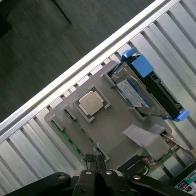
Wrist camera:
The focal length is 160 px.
Prompt: How far is the ram at 66,136 from the tabletop at 18,143? Reply in plain English.
Response: The direct distance between the ram at 66,136 and the tabletop at 18,143 works out to 11.5 centimetres.

Prompt: What distance separates the ram at 66,136 from the camera? Reply in plain English.
Response: The depth of the ram at 66,136 is 34.5 centimetres.

Prompt: depth from camera for the surface at 130,103
Reply in plain English.
Response: The z-distance from the camera to the surface at 130,103 is 34.1 centimetres.

Prompt: From where the camera stands, is the surface at 97,173 or the tabletop at 18,143 closer? Reply in plain English.
Response: Between the surface at 97,173 and the tabletop at 18,143, the one closer to the camera is the surface at 97,173.

Prompt: how far between the surface at 137,28 and the grey holder at 120,118
Reply in plain English.
Response: A straight line from the surface at 137,28 to the grey holder at 120,118 would be 21.6 centimetres long.

Prompt: Next: the grey holder at 120,118 or the surface at 67,54, which is closer to the camera? Reply in plain English.
Response: Looking at the grey holder at 120,118 and the surface at 67,54, the camera sits closer to the grey holder at 120,118.

Prompt: camera to the surface at 137,28 distance pls
Reply in plain English.
Response: In this image, the depth of the surface at 137,28 is roughly 38.6 centimetres.

Prompt: What's the depth of the surface at 31,165 in this frame? Reply in plain English.
Response: The distance from the camera to the surface at 31,165 is 35.4 centimetres.

